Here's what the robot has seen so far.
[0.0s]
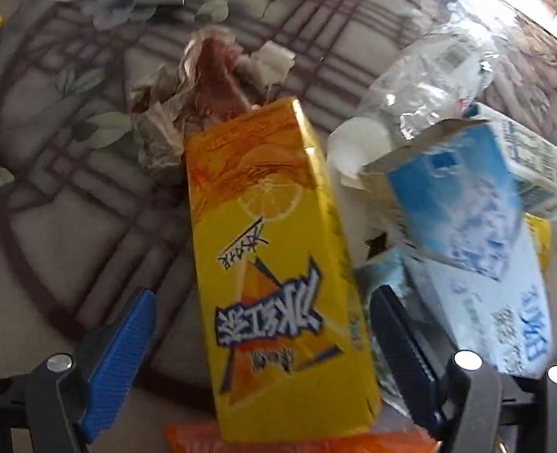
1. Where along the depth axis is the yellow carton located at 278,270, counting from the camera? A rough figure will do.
12 cm.
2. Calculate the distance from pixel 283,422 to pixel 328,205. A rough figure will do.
8 cm.
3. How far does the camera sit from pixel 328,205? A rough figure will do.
12 cm.
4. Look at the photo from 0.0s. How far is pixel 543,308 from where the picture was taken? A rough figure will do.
12 cm.
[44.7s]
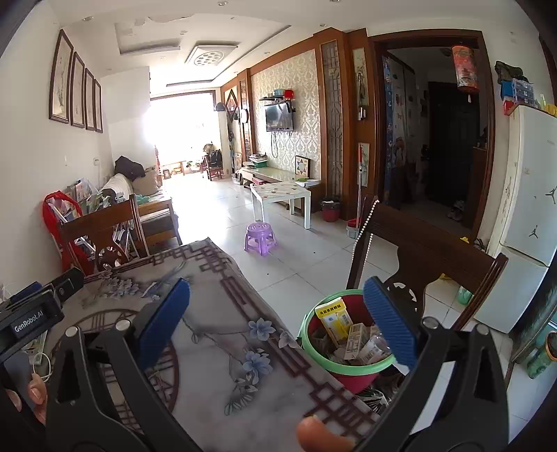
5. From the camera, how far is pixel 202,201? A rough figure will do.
352 cm.
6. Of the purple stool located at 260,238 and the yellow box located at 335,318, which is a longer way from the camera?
The purple stool.
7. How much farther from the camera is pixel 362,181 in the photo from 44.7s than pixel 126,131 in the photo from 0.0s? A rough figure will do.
201 cm.
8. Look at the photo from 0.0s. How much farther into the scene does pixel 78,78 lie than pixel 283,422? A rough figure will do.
9 cm.
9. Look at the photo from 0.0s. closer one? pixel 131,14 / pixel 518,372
Pixel 518,372.
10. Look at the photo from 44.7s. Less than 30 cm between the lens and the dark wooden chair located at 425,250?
No.
